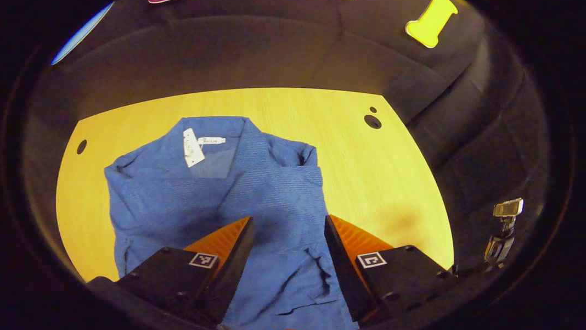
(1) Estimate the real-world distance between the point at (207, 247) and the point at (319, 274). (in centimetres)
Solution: 23 centimeters
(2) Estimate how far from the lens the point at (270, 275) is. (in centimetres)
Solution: 23 centimeters
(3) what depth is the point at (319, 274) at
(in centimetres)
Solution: 24 centimeters
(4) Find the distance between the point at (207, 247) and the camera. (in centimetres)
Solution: 9 centimeters
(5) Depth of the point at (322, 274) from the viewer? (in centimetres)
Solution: 24 centimeters
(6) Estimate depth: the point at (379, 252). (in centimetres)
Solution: 8 centimeters
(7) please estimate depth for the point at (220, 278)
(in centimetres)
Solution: 6 centimeters
